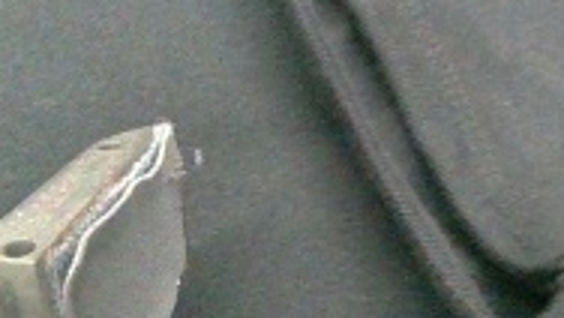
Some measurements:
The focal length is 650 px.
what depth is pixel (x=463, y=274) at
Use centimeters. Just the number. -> 9.8
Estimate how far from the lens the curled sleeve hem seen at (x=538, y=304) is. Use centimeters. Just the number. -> 10.0
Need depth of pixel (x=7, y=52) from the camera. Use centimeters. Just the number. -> 12.8
